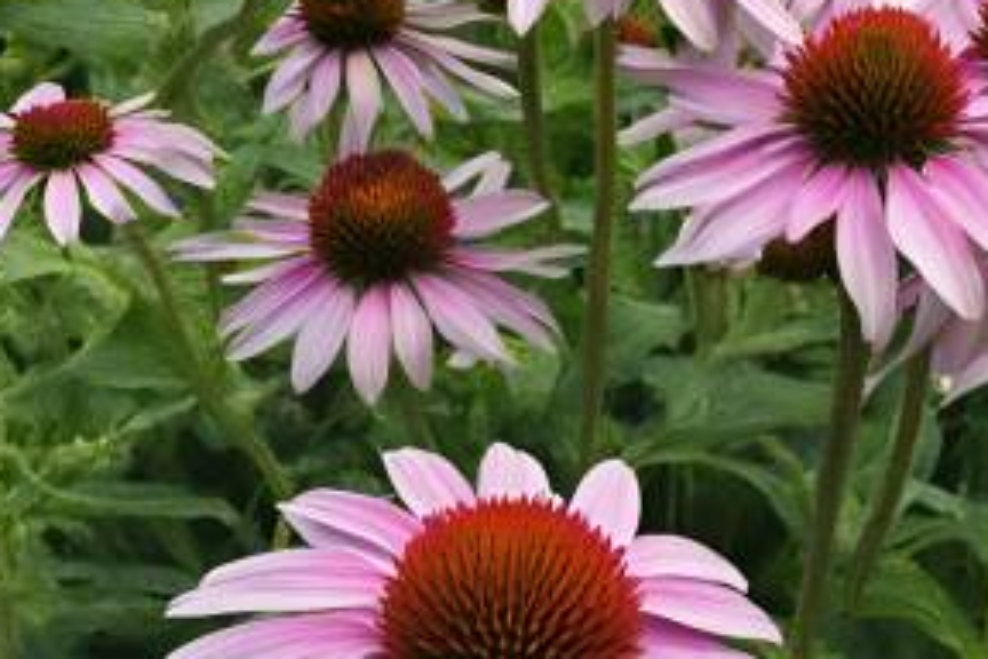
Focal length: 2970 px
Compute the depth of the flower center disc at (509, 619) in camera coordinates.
0.423 metres

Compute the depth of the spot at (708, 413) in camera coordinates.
0.595 metres

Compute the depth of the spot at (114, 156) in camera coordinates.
0.564 metres

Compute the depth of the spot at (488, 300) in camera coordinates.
0.551 metres

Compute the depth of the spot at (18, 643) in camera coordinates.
0.562 metres

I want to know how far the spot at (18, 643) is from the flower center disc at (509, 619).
0.175 metres

